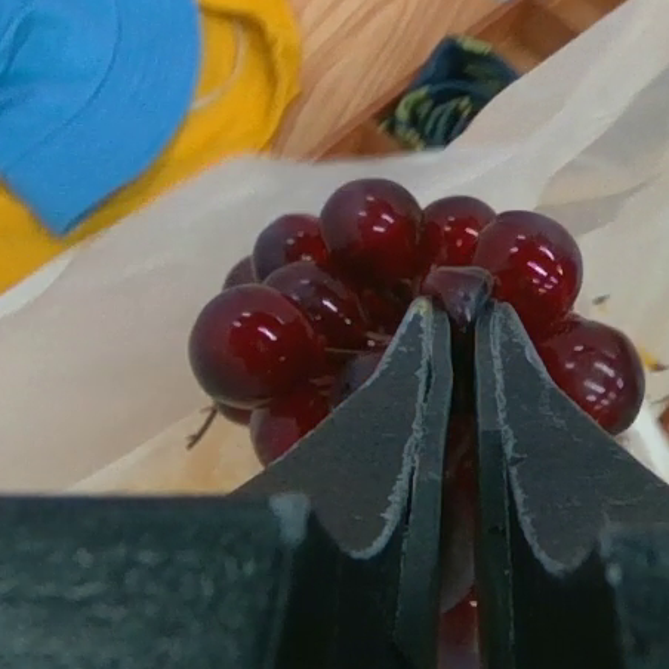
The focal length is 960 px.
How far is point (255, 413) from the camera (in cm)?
16.2
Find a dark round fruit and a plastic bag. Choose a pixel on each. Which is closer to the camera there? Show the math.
Dark round fruit: at (255, 348), depth ≈ 15.6 cm
Plastic bag: at (663, 136), depth ≈ 23.7 cm
Comparison: 15.6 < 23.7
Answer: dark round fruit
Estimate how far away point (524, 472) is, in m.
0.082
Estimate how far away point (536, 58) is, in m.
0.697
